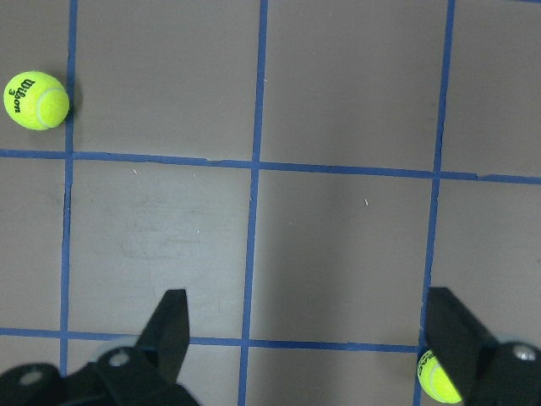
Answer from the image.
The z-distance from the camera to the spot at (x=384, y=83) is 51.2 centimeters.
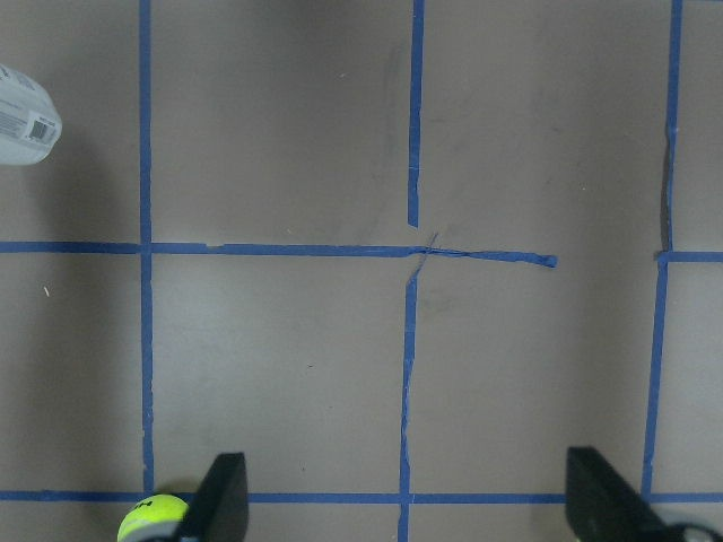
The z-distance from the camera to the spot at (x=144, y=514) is 45.3 centimeters.
